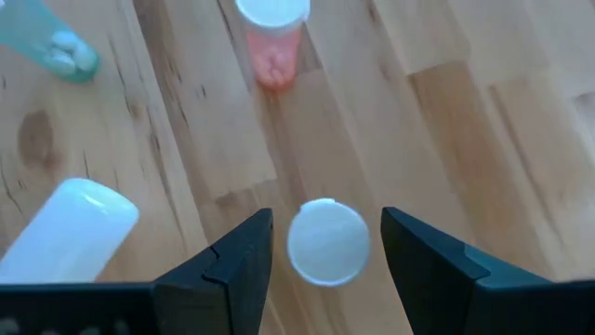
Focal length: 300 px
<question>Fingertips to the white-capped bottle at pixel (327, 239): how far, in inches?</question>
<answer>The straight-line distance between the gripper tips and the white-capped bottle at pixel (327, 239) is 0.6 in.</answer>
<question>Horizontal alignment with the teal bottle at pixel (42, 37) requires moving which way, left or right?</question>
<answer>In this image, the teal bottle at pixel (42, 37) sits on the gripper's left.</answer>
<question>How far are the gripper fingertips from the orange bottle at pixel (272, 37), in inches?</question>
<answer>The gap from the gripper tips to the orange bottle at pixel (272, 37) is around 2.8 in.</answer>
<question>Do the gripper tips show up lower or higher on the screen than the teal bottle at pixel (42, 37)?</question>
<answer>The gripper tips are lower in the photo.</answer>
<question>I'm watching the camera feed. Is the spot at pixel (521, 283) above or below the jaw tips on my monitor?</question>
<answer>The spot at pixel (521, 283) appears below the jaw tips in the camera image.</answer>
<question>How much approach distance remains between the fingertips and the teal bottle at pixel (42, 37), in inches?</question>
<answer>Projected onto the approach axis, the distance from the fingertips to the teal bottle at pixel (42, 37) comes to 1.7 in.</answer>
